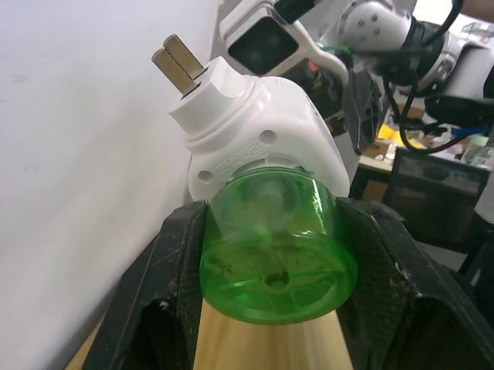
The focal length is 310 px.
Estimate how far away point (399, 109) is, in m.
0.30
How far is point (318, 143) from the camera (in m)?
0.10
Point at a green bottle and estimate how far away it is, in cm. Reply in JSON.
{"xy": [279, 266], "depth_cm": 8.0}
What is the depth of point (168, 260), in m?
0.07
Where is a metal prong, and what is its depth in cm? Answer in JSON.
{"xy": [191, 62], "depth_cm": 11.7}
